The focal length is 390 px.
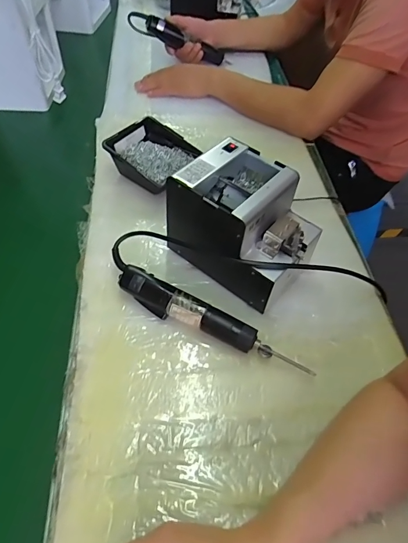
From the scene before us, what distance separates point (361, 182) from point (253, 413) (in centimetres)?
74.8

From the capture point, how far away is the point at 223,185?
1.734ft

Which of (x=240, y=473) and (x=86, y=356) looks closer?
(x=240, y=473)

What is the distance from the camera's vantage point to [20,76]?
0.82m

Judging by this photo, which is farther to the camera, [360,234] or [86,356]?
[360,234]

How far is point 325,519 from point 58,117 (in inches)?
34.84

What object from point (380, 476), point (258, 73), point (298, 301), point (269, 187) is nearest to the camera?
point (380, 476)

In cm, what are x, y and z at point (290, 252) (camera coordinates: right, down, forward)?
(11.2, -2.5, 50.3)

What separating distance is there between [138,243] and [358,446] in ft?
1.34

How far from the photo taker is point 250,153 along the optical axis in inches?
20.90

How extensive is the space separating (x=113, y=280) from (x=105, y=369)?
0.445ft

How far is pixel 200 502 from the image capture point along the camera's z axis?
396 millimetres

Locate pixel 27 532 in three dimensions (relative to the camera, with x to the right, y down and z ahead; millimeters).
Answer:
(-301, 445, 656)

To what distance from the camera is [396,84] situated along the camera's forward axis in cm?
77.3

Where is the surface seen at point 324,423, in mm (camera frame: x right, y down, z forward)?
(139, 176, 448)

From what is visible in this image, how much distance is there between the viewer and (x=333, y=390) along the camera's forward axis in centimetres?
47.1

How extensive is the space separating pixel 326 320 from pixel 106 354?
0.979ft

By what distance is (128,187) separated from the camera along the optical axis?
0.68 metres

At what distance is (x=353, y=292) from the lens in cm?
55.8

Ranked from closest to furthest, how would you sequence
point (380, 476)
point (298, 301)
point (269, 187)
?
1. point (380, 476)
2. point (269, 187)
3. point (298, 301)

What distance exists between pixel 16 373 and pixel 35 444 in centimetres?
13.4

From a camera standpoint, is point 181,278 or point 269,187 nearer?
point 269,187

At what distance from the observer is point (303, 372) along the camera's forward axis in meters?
0.48
